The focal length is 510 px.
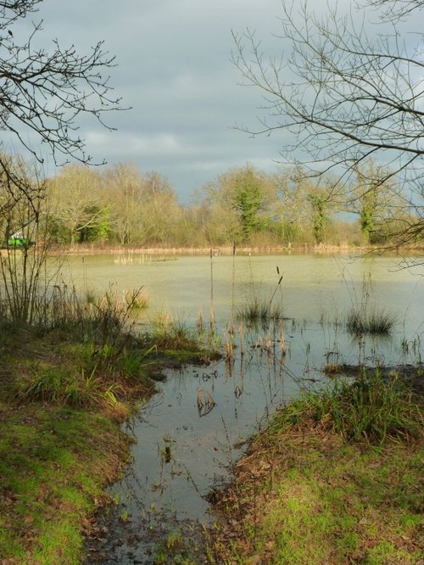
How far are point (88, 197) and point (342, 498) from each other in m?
38.0

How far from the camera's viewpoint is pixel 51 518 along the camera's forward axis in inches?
134

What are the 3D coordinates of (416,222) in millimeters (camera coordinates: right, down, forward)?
(2295, -670, 5730)

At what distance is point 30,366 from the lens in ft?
19.2

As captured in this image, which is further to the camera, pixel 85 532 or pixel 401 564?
pixel 85 532

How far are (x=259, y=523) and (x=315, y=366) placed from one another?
195 inches

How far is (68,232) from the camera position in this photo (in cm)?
4097

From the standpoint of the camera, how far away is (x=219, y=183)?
4725 centimetres

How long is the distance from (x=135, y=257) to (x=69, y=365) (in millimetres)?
31658

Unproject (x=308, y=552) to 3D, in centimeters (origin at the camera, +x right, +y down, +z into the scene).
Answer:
(59, 165, 312)

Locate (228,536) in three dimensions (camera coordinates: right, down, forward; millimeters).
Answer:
(111, 1701, 3424)

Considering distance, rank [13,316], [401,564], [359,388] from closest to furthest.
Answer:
[401,564], [359,388], [13,316]

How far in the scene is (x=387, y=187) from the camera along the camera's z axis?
5.86 meters

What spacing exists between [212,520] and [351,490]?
1012 mm

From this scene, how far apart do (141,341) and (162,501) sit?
5.36 m

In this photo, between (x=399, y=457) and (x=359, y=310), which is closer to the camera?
(x=399, y=457)

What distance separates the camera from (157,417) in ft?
19.1

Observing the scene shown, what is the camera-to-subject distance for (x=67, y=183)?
3806cm

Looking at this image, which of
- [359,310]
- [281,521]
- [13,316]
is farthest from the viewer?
[359,310]

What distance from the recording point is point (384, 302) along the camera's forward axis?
14414mm

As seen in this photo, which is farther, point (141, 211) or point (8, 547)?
point (141, 211)

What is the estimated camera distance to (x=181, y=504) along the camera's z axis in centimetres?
390

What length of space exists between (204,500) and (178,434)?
136 centimetres
